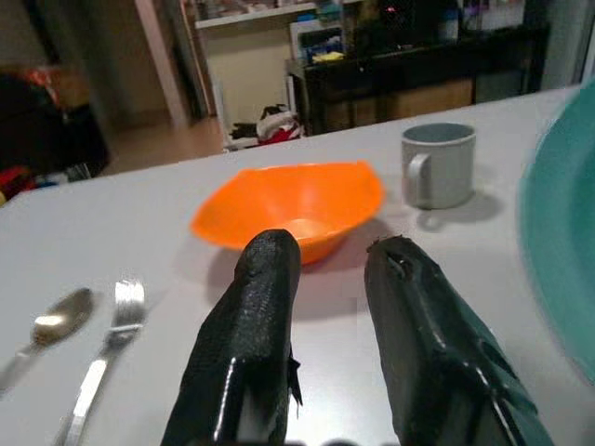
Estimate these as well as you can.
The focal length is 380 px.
Between the orange bowl at x=290, y=203 and the spoon at x=52, y=324, the one closer to the camera is the spoon.
The estimated depth of the grey mug at x=437, y=164 from the camera is 38.1cm.
The fork at x=109, y=346 sits 29.5cm from the camera.
The camera is separated from the surface at x=571, y=124 by 16.9cm.
The surface at x=564, y=148 sits 17.2cm from the camera.
Depth-wise, of the surface at x=212, y=261 and the surface at x=526, y=243, the nearer is the surface at x=526, y=243.
Measured in 3D, the distance from the orange bowl at x=290, y=203 to the surface at x=59, y=390 is 26.4cm.
Between the surface at x=413, y=155 and the surface at x=59, y=394, the one more in the foreground is the surface at x=59, y=394.
